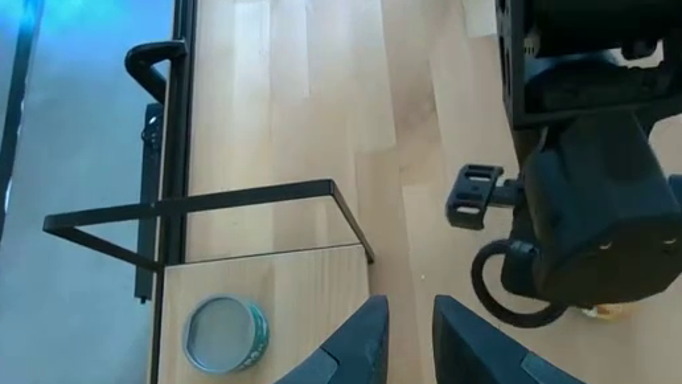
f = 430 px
What width must the gripper clear to close on the blue-rimmed can?
A) 69 mm B) 47 mm C) 101 mm
Answer: A) 69 mm
